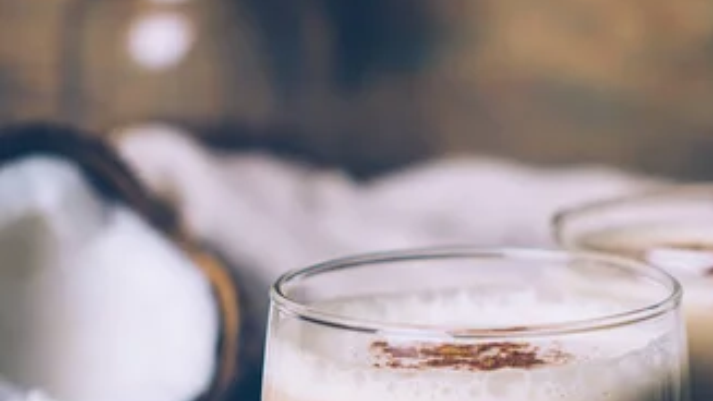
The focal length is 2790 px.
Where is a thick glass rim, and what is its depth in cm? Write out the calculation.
Pixel: (480, 251)
Edges: (271, 295), (681, 290)
Size in pixels = √((681 - 271)² + (295 - 290)²) = 410 px
Physical size ≈ 8.1 cm
Depth = focal length × physical size / size in pixels = 2790 × 8.1 / 410 = 55.1 cm
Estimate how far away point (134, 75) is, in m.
0.793
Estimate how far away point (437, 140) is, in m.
0.868
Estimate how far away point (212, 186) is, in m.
0.738
